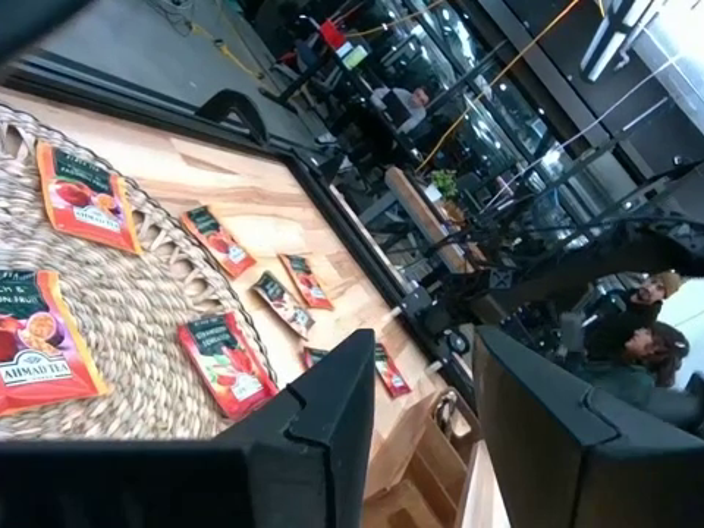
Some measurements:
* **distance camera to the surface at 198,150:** 1.8 ft
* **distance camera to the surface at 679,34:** 10.3 ft
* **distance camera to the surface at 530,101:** 11.3 ft
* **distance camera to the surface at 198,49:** 11.9 ft
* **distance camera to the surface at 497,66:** 11.4 ft
